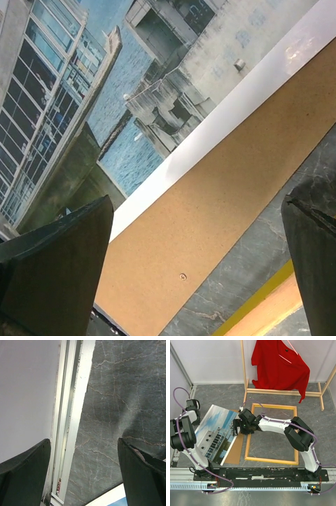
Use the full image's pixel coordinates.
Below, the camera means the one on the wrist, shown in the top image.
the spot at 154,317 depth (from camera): 25 centimeters
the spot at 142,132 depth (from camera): 19 centimeters
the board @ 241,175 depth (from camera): 16 centimeters
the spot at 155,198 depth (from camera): 20 centimeters
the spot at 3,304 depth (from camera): 7 centimeters
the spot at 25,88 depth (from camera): 23 centimeters
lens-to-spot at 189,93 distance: 16 centimeters
